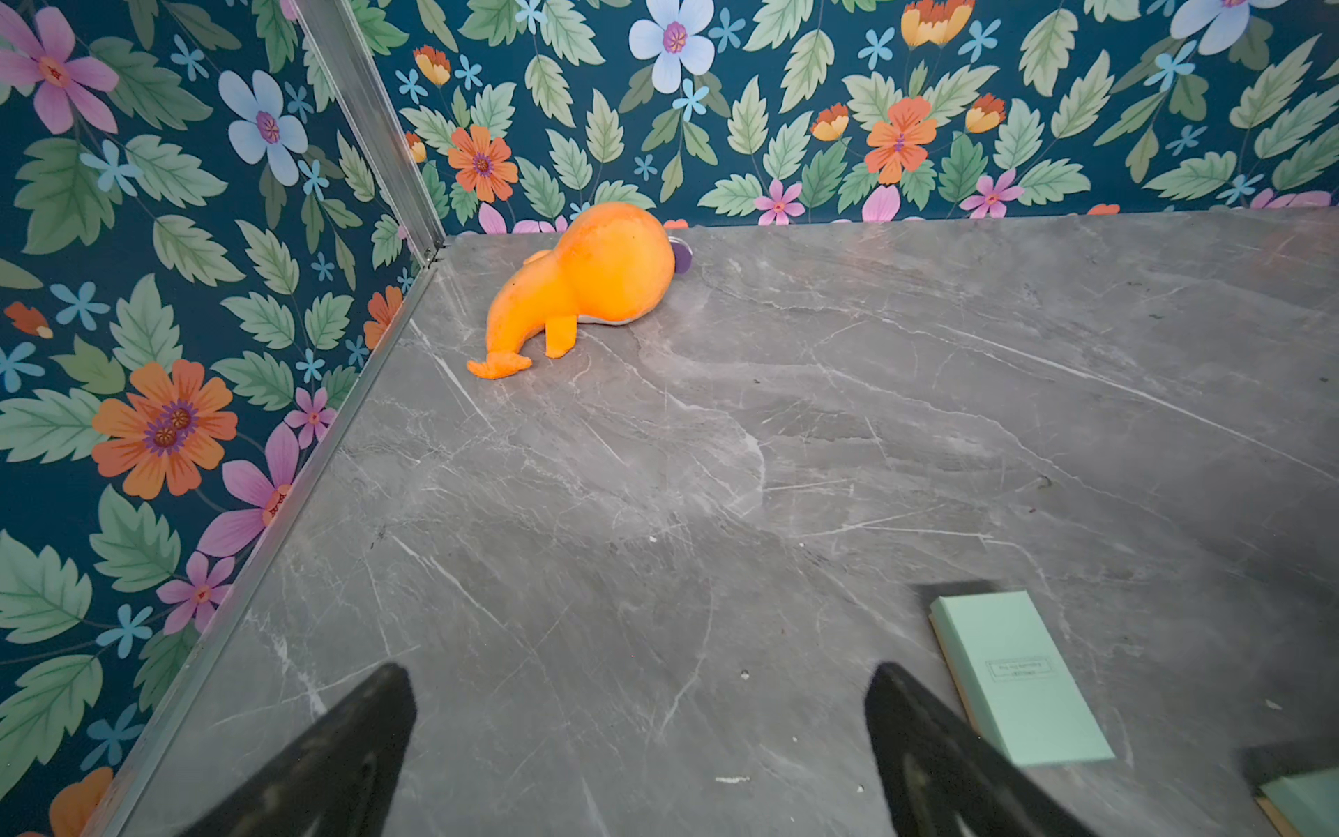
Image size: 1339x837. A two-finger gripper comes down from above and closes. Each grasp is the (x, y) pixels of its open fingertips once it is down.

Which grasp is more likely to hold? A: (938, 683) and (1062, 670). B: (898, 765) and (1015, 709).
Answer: A

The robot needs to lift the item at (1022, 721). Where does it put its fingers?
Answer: [[935, 718], [1094, 698]]

